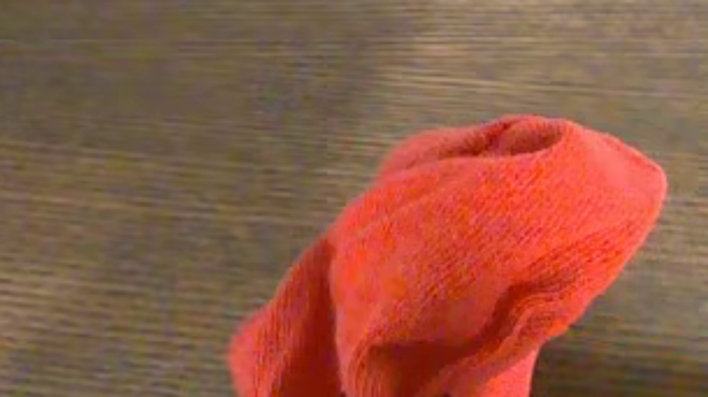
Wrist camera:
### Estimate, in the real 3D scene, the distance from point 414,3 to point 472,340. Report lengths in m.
approximately 0.113 meters

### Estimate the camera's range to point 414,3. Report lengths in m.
approximately 0.186 meters

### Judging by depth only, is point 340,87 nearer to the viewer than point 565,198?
no

